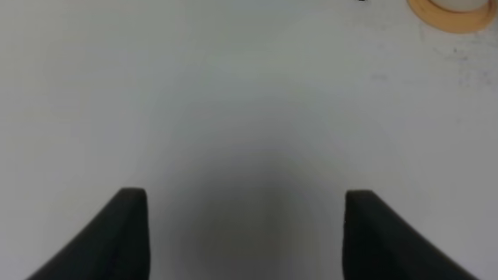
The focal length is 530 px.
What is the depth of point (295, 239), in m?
0.330
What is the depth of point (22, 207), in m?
0.329
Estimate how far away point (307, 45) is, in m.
0.408
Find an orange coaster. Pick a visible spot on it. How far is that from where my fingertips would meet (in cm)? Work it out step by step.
Where the fingertips would meet: at (250, 206), depth ≈ 12.4 cm
Orange coaster: at (451, 14), depth ≈ 42.6 cm
Forward = object depth - fingertip depth = 42.6 - 12.4 = 30.2 cm
Right of the fingertips ≈ 16.7 cm
Down from the fingertips ≈ -7.9 cm
Straight-line distance = sqrt(forward^2 + right^2 + down^2) = sqrt(30.2^2 + 16.7^2 + (-7.9)^2) = 35.4 cm
